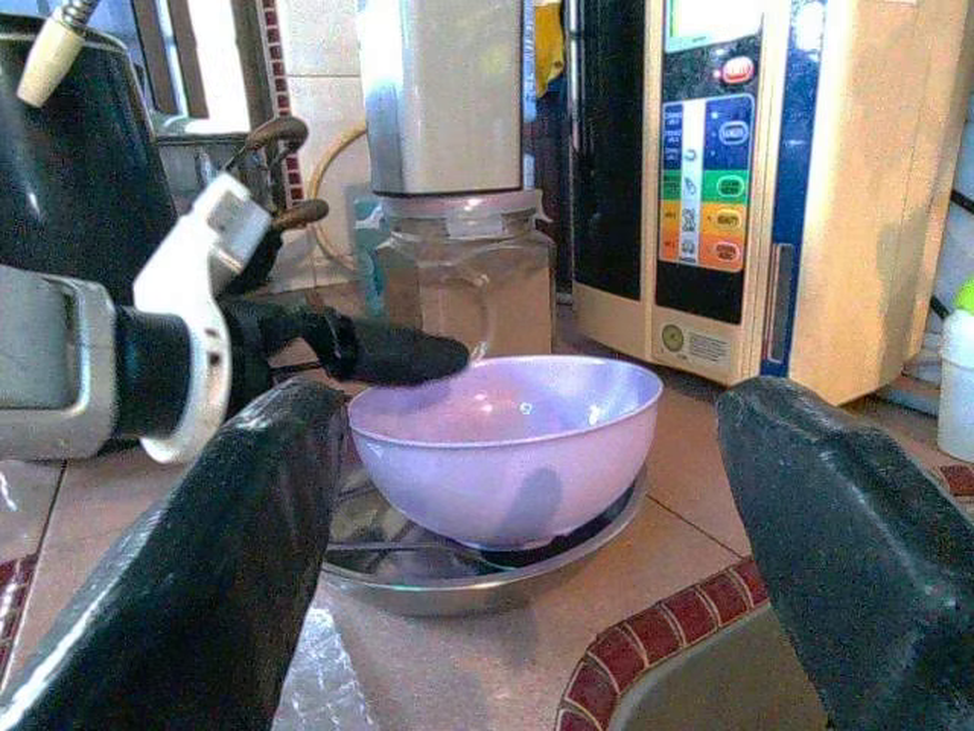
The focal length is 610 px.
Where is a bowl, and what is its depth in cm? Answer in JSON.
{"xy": [502, 456], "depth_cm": 22.0}
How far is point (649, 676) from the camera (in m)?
0.225
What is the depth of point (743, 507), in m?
0.092
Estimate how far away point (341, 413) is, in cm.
9.7
